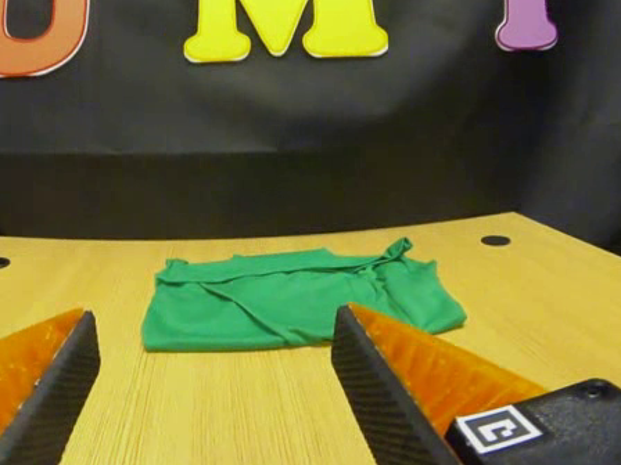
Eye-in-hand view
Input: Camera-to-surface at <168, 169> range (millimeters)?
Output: approx. 668 mm
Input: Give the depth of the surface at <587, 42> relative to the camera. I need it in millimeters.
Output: approx. 658 mm
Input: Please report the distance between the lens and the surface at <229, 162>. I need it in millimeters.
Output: approx. 685 mm
